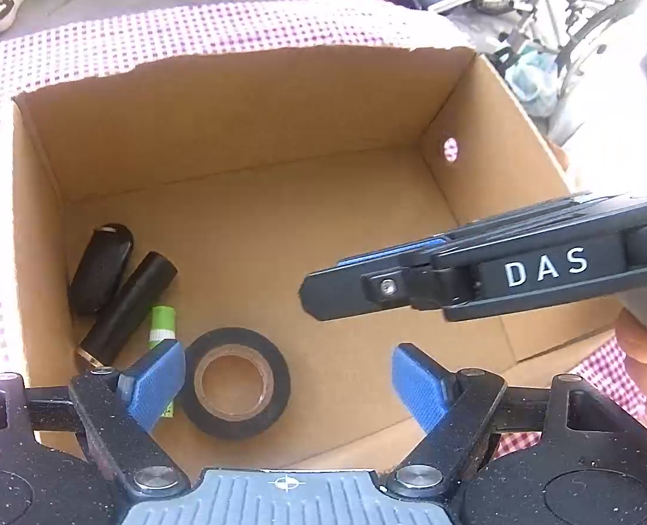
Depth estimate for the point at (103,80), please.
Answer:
19.3 cm.
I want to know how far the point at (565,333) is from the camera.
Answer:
25.4 cm.
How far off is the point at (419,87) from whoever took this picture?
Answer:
29.7 cm.
